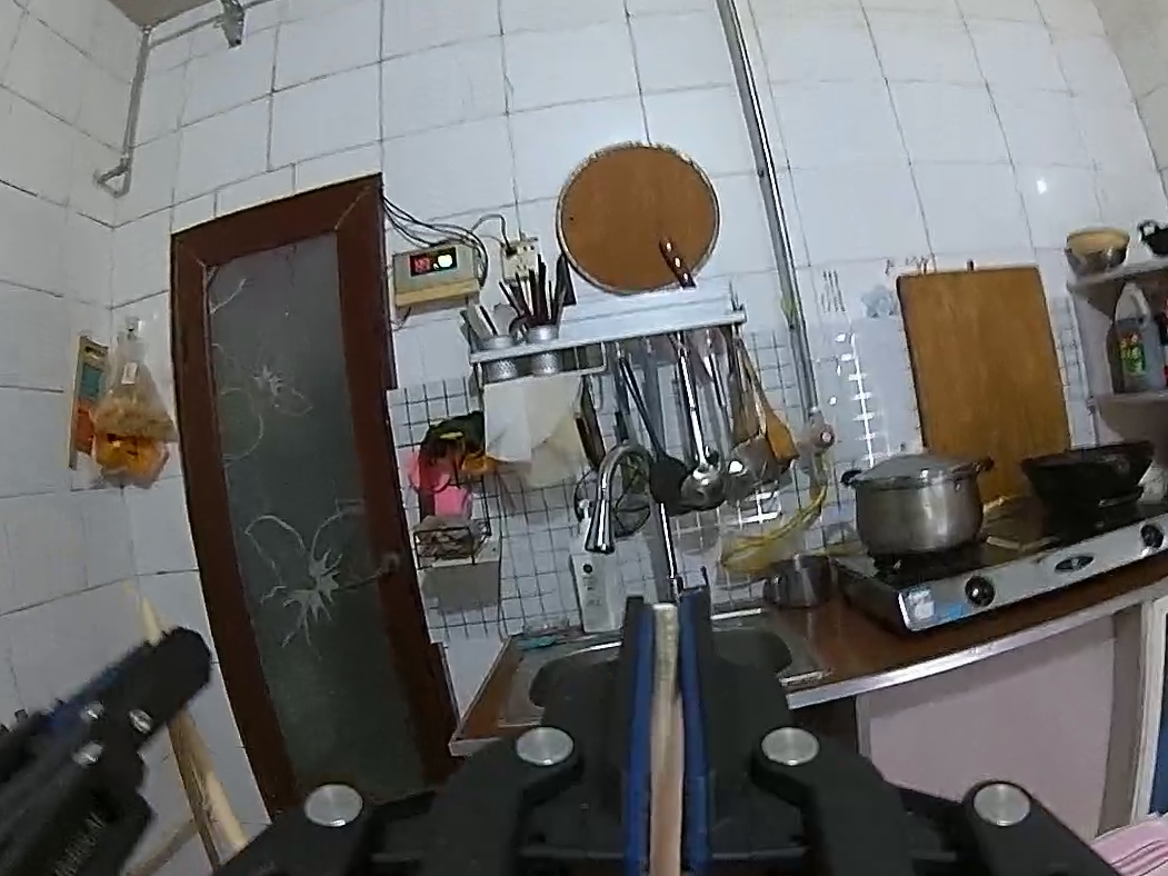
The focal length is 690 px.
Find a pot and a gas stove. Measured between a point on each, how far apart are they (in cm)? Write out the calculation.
Pot: at (921, 499), depth: about 113.7 cm
Gas stove: at (1026, 555), depth: about 108.2 cm
Difference across the image: about 21.7 cm
Depth difference = 113.7 - 108.2 = 5.5 cm
Distance = sqrt(difference across the image^2 + depth difference^2) = sqrt(21.7^2 + 5.5^2) = 22.4 cm
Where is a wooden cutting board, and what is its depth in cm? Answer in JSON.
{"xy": [977, 328], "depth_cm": 154.8}
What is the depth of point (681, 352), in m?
1.468
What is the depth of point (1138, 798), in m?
0.984
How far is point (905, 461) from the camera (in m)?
1.198
